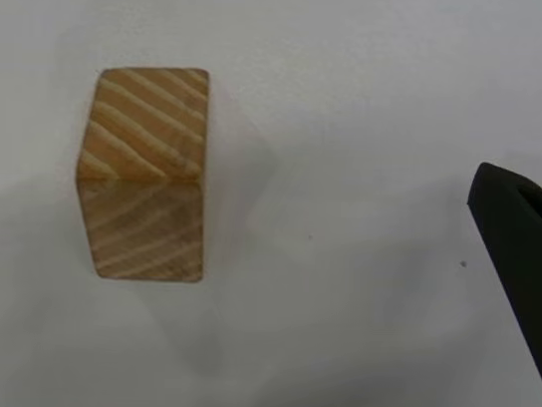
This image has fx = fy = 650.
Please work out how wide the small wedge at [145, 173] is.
2.5 centimeters

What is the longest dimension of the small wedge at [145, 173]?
4.7 centimeters

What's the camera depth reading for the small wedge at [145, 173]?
12.4 centimeters

